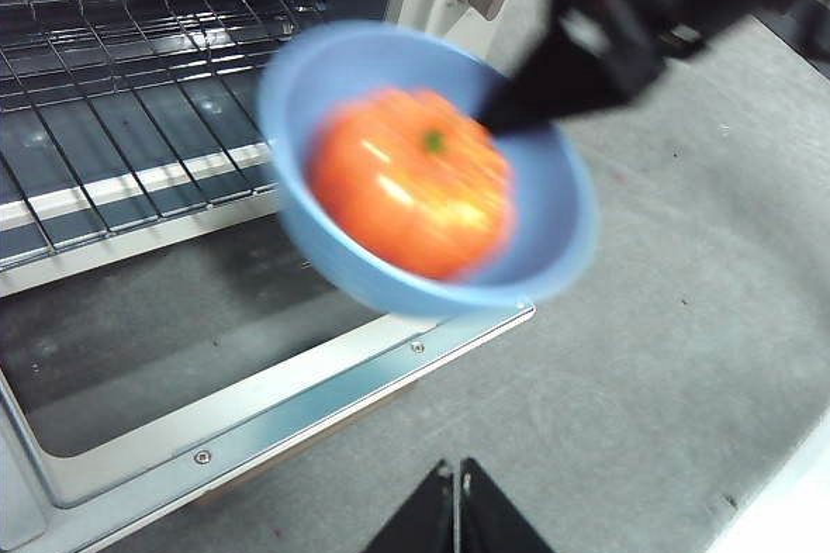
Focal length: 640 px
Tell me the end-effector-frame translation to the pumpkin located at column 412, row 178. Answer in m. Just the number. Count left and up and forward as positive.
+0.019, +0.038, +0.147
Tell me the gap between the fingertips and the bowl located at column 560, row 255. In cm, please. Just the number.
16.5
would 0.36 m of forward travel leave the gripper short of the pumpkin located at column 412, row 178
no
